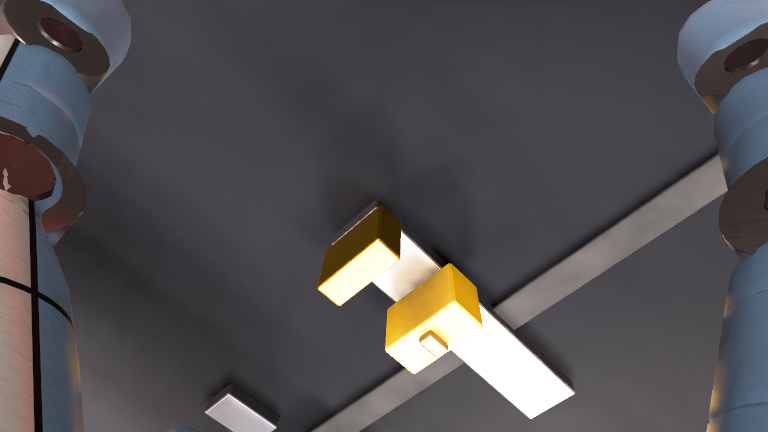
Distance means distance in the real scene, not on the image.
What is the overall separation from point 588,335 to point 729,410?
352 mm

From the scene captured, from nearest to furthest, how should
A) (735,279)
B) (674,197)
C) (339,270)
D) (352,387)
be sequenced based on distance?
1. (735,279)
2. (339,270)
3. (674,197)
4. (352,387)

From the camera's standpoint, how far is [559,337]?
0.382 metres

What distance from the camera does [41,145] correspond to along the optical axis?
6.8cm

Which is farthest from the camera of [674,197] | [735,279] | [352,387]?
[352,387]

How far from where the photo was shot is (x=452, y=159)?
323mm

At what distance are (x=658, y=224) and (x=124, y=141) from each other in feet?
1.041

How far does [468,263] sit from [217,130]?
173 mm

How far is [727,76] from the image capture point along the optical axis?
8.5 centimetres

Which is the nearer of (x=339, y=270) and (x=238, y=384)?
(x=339, y=270)

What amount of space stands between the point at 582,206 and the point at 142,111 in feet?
0.857

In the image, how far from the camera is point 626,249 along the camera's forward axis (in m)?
0.340

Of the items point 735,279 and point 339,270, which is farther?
point 339,270

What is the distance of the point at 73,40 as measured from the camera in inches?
3.44

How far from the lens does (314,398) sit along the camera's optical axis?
41.9 centimetres

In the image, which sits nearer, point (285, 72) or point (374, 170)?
point (285, 72)

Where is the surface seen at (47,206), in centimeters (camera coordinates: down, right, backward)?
(-0.1, -3.8, -6.3)

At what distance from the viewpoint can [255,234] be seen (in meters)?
0.353

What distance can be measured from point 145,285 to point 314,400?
148mm

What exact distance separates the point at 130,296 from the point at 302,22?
221mm

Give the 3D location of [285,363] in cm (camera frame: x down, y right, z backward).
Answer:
(10.6, -7.1, -40.3)

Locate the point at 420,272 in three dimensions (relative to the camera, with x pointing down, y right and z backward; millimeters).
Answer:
(35, 23, -346)

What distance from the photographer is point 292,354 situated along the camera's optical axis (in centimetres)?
39.9
